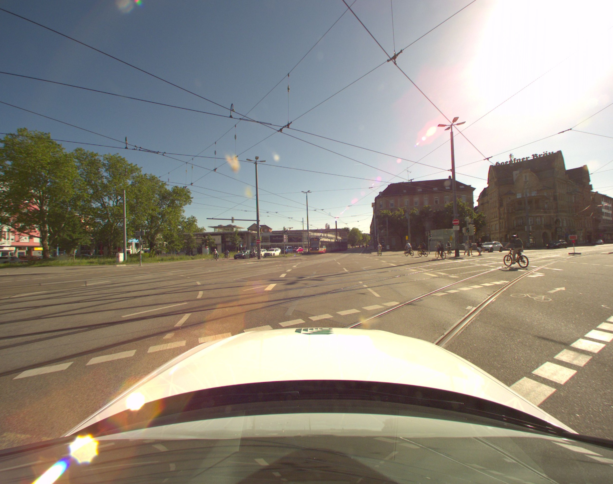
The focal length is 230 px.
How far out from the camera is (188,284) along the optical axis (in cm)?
992

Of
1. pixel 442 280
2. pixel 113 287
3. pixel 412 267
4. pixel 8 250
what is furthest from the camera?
pixel 8 250

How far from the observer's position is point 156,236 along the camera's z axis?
156ft

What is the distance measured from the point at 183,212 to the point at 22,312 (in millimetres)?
60322

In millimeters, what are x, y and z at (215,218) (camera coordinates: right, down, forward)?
(-13802, -3154, 33115)

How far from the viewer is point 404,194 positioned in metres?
64.6

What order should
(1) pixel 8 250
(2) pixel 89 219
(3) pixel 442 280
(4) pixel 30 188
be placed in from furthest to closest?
(1) pixel 8 250 → (2) pixel 89 219 → (4) pixel 30 188 → (3) pixel 442 280

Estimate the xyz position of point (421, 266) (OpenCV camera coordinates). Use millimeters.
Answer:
(6865, 1618, 14242)

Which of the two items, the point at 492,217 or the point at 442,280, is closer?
the point at 442,280

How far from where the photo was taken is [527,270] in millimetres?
11086

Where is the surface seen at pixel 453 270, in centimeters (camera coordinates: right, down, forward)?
(742, 153, 1196)

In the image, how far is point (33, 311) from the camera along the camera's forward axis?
593cm

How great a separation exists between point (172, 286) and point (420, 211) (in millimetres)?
58577

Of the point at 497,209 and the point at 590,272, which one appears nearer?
the point at 590,272

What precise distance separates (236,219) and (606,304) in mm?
32350

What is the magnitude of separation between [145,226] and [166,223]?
17.7ft

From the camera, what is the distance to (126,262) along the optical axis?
31.1 metres

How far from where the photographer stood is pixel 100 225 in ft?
142

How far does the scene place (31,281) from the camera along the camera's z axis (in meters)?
13.3

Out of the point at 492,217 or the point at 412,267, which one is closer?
the point at 412,267

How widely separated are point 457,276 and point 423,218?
59935 mm

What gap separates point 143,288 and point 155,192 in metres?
54.0

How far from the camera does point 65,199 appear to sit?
3333 cm
